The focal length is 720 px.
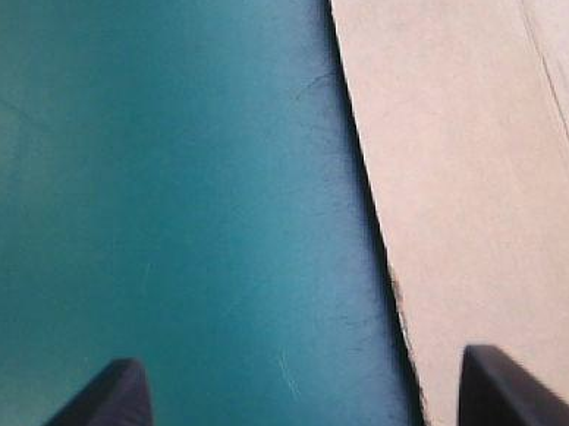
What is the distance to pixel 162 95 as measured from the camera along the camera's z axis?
359mm

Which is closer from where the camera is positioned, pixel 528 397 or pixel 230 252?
pixel 528 397

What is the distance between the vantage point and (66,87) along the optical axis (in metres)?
0.365

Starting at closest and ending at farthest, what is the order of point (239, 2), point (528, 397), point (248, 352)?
point (528, 397) → point (248, 352) → point (239, 2)

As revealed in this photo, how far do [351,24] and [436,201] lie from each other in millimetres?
101

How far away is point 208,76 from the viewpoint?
36.0 centimetres

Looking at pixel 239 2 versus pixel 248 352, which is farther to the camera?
pixel 239 2

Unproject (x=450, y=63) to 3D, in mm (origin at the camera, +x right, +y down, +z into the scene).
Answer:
(80, -72, 350)

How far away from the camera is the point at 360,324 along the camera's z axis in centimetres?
31.6

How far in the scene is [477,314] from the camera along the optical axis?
1.023 ft

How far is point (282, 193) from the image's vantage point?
1.107 ft

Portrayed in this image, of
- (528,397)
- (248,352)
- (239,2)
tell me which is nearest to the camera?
(528,397)

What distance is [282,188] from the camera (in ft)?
1.110

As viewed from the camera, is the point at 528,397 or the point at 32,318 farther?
the point at 32,318

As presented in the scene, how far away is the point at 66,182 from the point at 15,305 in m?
0.062

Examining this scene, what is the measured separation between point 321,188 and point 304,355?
7.7 cm

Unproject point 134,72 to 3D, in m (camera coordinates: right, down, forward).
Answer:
(-0.075, -0.070, 0.364)

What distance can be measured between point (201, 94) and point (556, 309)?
0.192 metres

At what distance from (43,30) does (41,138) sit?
0.061 meters

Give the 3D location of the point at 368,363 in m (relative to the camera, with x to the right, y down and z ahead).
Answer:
(0.036, 0.065, 0.310)

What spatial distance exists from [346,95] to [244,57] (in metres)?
0.055

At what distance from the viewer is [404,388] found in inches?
12.03

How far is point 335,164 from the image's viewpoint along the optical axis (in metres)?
0.340
